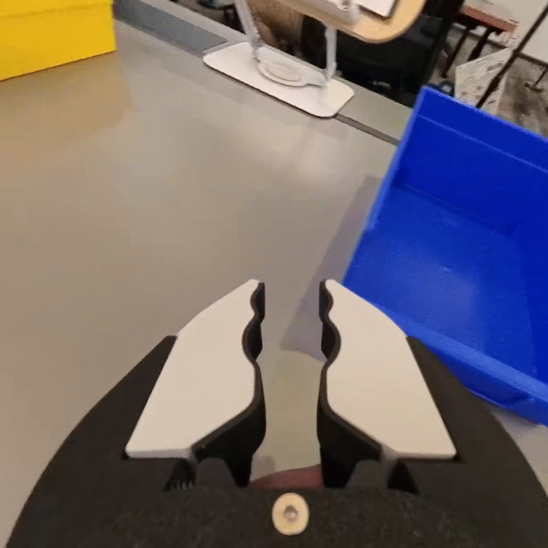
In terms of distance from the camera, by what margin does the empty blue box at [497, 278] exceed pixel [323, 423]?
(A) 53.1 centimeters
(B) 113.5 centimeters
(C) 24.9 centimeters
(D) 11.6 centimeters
(C)
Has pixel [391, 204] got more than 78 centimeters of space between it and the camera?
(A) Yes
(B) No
(B)
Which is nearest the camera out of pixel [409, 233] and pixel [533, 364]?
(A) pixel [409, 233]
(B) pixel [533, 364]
(B)
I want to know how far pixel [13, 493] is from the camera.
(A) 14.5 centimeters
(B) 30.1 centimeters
(A)
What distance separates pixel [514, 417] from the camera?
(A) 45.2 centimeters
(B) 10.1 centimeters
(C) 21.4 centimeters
(C)
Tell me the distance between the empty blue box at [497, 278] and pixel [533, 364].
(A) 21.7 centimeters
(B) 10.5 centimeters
(B)
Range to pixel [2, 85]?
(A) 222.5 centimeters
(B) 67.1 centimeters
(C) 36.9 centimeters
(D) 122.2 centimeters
(C)
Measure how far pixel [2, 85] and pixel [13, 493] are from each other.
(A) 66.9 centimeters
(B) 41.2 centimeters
(B)
